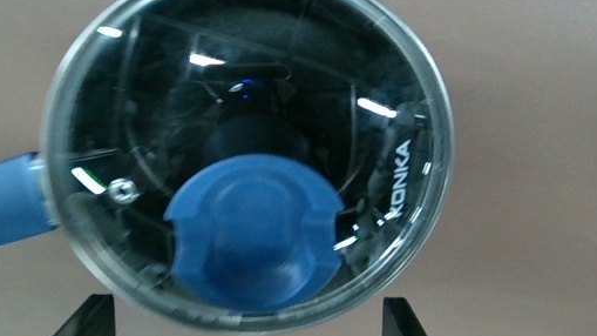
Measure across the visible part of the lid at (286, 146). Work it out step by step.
True size ≈ 18.0 cm
Endpoints: (43, 146), (452, 146)
Apparent size = 452 - 43 = 409 px
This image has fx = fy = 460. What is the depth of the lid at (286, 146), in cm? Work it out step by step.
Distance = focal length × true size / apparent size = 460 × 18.0 / 409 = 20.2 cm
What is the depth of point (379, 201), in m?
0.218
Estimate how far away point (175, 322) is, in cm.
21.8
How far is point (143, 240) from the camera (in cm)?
21.3
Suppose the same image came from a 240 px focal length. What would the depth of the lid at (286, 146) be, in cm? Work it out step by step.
Distance = focal length × true size / apparent size = 240 × 18.0 / 409 = 10.6 cm
